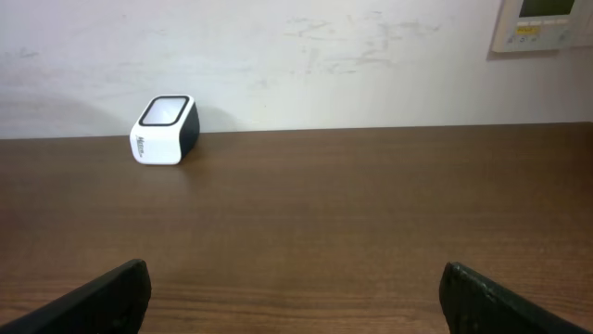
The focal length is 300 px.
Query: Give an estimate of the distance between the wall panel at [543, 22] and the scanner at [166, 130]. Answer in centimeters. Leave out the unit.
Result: 68.4
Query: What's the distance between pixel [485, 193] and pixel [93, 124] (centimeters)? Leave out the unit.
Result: 75.7
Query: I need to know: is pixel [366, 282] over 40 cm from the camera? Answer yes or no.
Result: No
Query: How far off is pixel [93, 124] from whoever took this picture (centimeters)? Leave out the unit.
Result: 65.2
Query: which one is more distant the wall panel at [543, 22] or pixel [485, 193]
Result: wall panel at [543, 22]
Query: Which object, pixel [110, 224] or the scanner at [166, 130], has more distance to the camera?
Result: scanner at [166, 130]
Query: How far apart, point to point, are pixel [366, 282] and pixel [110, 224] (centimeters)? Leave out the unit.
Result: 32.9
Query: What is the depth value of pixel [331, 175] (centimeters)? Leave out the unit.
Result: 47.5
